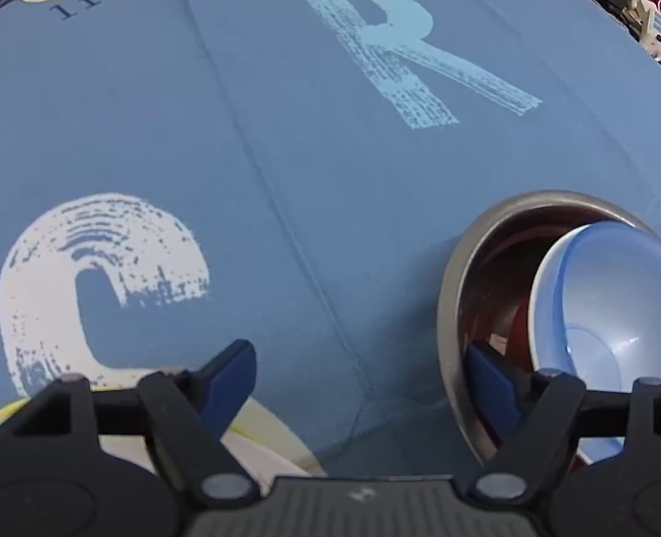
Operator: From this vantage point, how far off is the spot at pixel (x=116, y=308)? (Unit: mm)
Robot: 184 millimeters
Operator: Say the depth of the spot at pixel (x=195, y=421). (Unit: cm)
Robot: 8.1 centimeters
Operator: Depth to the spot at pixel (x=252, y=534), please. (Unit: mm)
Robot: 50 millimeters
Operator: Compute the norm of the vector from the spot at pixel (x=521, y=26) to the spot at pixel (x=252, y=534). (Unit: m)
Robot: 0.424 meters
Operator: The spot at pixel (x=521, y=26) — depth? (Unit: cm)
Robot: 34.9 centimeters
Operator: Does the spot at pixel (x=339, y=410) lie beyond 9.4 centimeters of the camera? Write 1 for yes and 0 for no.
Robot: 1
